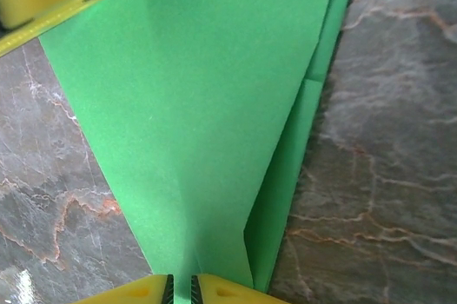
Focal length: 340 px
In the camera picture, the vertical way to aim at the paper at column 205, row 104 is up.
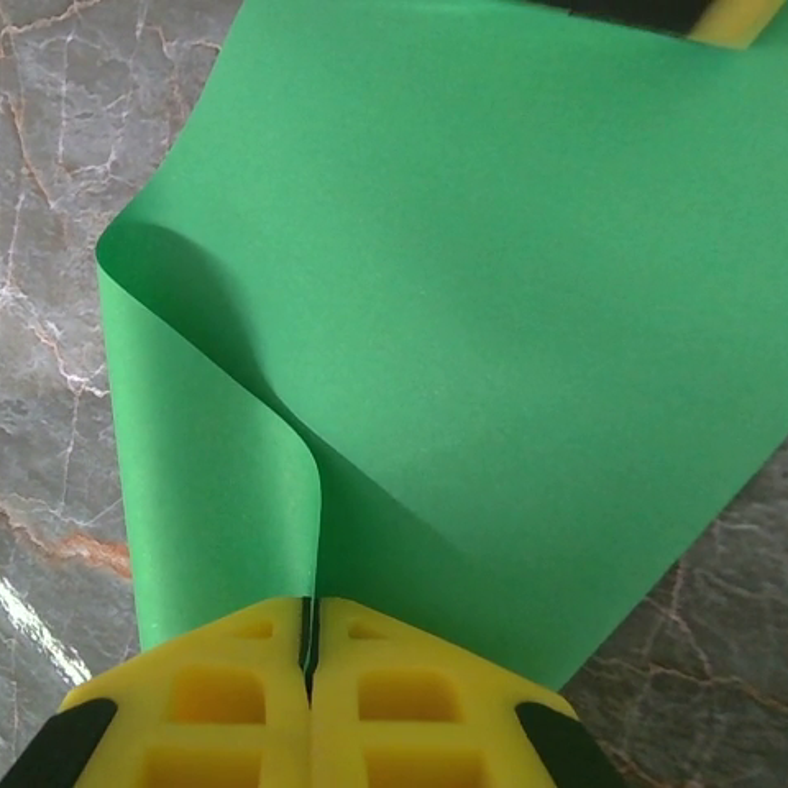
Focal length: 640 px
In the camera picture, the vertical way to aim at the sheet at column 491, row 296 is up.
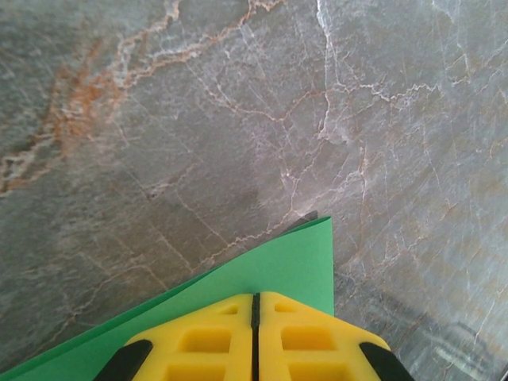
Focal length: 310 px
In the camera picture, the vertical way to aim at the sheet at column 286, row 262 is up.
